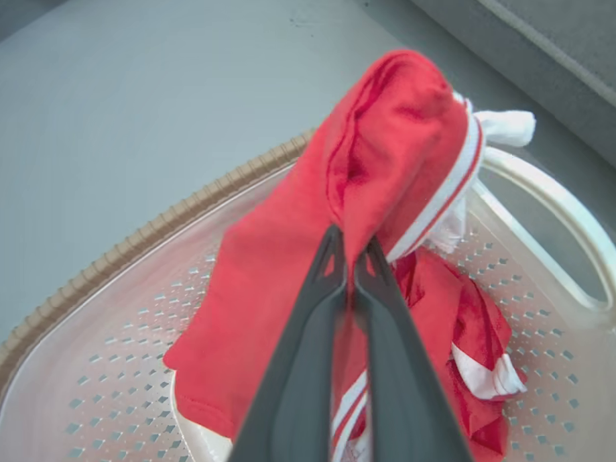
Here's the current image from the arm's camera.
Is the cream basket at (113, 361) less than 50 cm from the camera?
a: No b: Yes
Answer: b
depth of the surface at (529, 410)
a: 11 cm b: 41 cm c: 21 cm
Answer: c
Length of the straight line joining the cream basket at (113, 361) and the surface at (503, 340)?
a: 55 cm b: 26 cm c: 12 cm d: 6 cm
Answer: b
